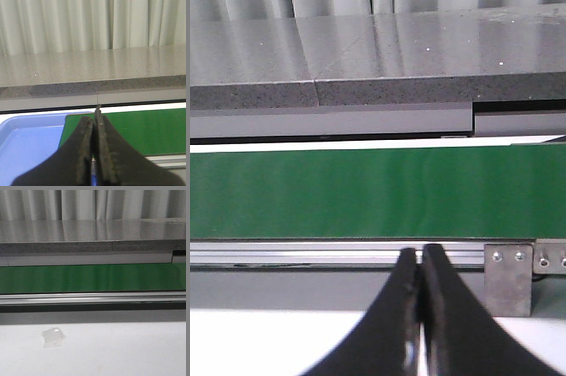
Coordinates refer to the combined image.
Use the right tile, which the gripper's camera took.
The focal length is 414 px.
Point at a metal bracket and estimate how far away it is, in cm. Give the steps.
Location: (509, 276)
Opposite edges: (484, 280), (531, 280)
Span in pixels = 531 - 484 = 47 px
Actual span ~ 3.4 cm
Depth = focal length * actual span / span in pixels = 414 * 3.4 / 47 = 29.9 cm
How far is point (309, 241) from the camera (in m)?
0.307
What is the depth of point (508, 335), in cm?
7.2
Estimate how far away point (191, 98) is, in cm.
60.8
